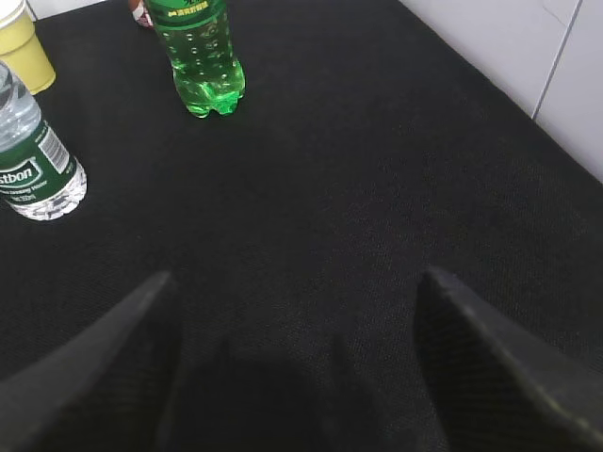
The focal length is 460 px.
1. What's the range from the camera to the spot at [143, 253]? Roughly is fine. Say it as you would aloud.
Twelve inches.
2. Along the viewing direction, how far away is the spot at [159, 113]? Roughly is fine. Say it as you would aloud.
Fifteen inches.
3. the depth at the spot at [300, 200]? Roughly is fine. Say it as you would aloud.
Thirteen inches.
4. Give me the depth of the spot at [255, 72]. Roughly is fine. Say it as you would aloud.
Sixteen inches.
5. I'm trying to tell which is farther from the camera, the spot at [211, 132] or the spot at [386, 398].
The spot at [211, 132].
